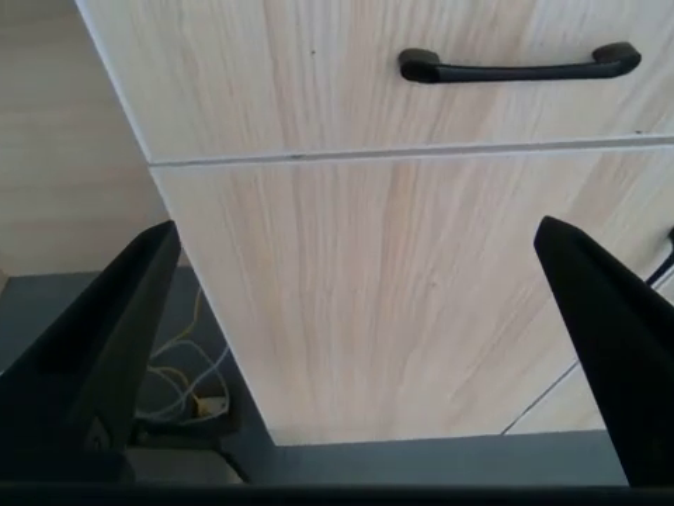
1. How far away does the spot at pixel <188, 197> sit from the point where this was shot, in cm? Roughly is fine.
35
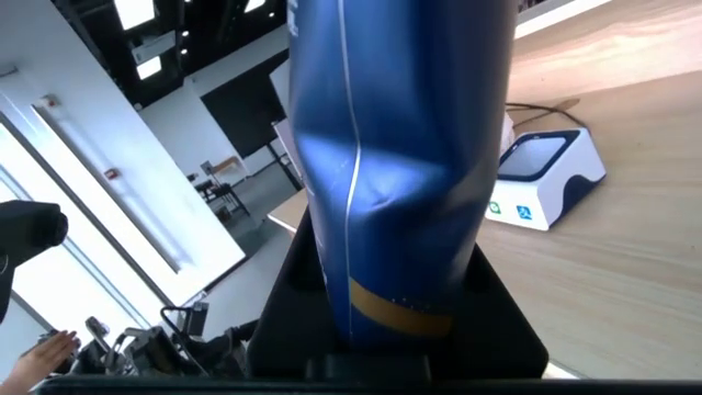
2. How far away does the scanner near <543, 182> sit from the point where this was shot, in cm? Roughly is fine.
37
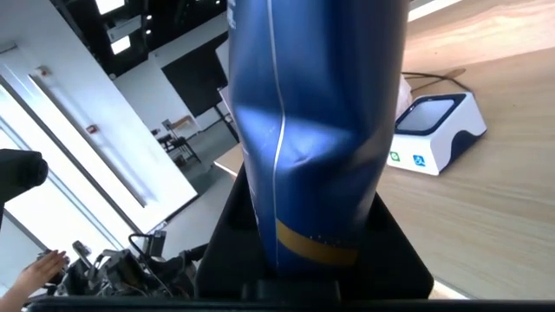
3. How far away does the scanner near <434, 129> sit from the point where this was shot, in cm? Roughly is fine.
37
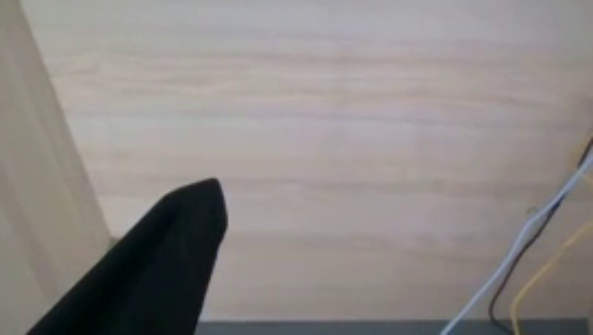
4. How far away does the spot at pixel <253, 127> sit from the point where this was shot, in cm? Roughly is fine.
87
